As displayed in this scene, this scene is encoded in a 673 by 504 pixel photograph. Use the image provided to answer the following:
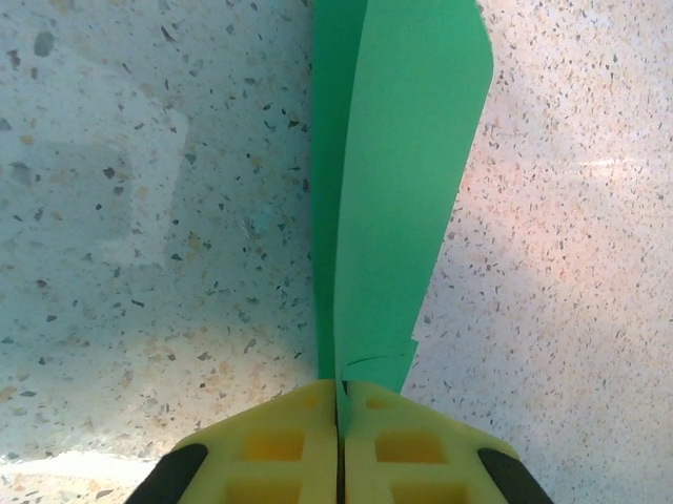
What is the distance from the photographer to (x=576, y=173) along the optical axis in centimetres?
21.1

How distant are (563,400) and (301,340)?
0.182 meters

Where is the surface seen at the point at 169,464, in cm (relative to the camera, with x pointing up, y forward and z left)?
(-3.1, 5.9, 2.4)

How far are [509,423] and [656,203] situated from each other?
0.603 feet

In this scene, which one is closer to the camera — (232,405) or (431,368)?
(232,405)

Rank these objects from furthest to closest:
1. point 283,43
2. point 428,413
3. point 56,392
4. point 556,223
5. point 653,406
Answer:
point 653,406 → point 556,223 → point 283,43 → point 56,392 → point 428,413

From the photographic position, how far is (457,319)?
174 millimetres

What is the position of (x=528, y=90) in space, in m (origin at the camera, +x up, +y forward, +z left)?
(0.072, 0.182, -0.086)

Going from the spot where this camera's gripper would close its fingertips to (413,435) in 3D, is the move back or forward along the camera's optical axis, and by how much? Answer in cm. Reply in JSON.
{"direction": "back", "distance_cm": 2.3}

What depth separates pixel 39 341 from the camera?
9.5cm

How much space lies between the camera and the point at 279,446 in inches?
2.83

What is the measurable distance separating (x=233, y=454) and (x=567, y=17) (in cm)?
22.8

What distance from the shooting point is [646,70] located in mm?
238

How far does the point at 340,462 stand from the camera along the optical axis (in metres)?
0.066

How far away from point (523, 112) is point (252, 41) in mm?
126

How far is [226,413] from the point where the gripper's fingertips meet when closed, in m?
0.048

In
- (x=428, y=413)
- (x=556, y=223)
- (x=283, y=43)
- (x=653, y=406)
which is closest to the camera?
(x=428, y=413)

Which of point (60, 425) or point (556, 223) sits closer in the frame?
point (60, 425)

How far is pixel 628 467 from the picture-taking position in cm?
29.6

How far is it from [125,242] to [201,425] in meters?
0.057

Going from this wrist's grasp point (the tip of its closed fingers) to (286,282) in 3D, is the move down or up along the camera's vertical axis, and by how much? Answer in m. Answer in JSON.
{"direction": "up", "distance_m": 0.024}

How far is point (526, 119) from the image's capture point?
0.183 m

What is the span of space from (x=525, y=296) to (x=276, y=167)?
0.143 meters

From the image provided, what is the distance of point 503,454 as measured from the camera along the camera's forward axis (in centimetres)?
6.2

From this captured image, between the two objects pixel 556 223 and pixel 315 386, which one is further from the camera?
pixel 556 223

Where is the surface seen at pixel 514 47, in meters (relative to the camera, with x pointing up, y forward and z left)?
(0.087, 0.173, -0.076)

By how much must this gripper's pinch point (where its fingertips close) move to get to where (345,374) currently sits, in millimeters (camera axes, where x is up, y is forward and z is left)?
(-9, 52, -2)
